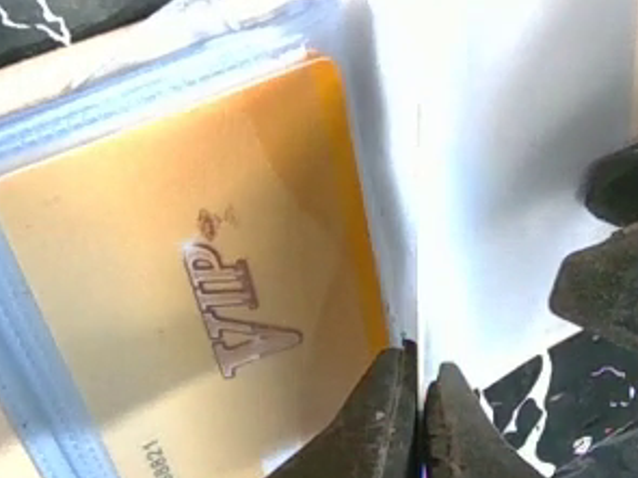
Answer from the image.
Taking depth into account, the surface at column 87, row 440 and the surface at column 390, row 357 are 5.5cm apart.
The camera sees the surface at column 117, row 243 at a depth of 14.7cm.
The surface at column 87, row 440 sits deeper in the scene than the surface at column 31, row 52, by 2.3cm.
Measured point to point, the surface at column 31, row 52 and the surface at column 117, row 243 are 3.0cm apart.
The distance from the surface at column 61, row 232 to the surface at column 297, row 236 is 3.8cm.
